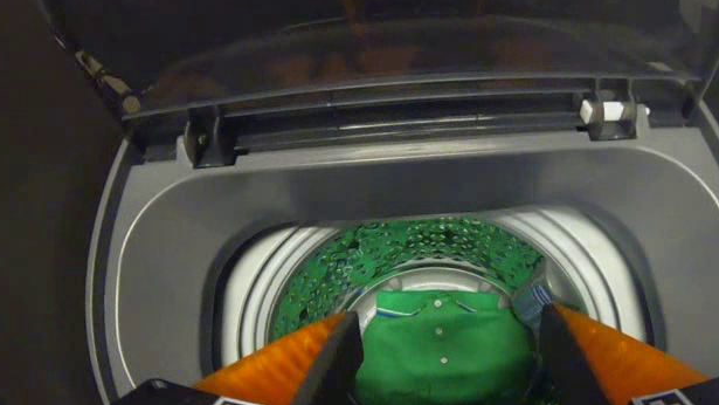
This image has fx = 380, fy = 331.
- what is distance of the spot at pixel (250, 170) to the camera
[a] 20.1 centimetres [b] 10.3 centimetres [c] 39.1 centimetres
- [a]
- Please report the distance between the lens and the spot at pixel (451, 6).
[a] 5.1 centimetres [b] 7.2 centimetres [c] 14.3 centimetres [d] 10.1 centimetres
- [c]
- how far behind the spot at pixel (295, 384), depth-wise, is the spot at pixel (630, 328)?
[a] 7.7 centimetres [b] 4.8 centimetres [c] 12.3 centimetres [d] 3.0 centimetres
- [a]
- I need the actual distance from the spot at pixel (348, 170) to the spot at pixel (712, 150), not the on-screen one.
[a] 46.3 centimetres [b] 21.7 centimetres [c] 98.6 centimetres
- [b]
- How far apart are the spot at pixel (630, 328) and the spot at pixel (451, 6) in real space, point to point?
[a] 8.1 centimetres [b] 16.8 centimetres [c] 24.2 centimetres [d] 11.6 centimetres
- [c]
